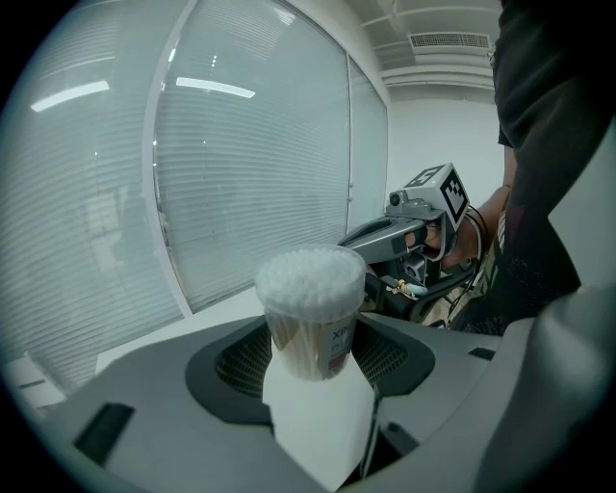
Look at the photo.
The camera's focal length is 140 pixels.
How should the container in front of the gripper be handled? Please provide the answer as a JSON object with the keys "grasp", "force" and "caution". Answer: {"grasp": "Hold the container around its sides", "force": "gentle", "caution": "Keep it upright so that the contents do not spill"}
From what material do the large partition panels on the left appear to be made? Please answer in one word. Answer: Glass
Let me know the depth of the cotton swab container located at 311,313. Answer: 5.3 cm
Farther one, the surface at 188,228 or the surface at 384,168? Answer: the surface at 384,168
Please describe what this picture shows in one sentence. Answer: A wide-angle view shows a clear container packed with white-tipped cotton swabs in front of a grey gripper, while a person in dark clothing holds a device bearing black-and-white markers beside frosted, striped partition panels.
